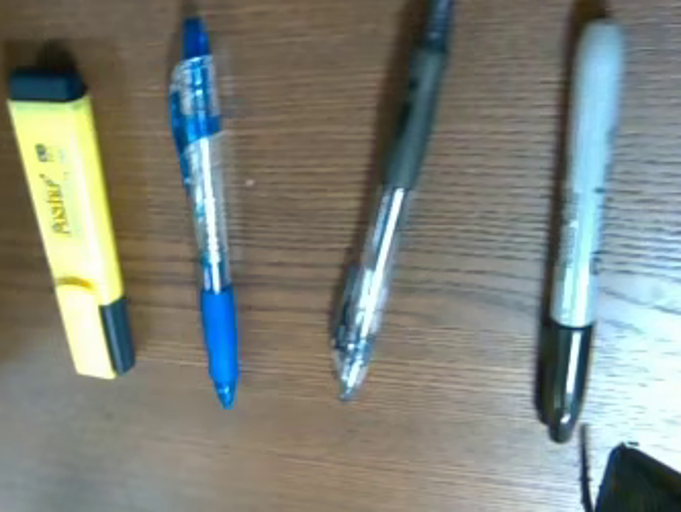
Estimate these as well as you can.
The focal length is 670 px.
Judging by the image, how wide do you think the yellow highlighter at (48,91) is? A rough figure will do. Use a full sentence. A gripper closing on the yellow highlighter at (48,91) needs an opening of about 1in.
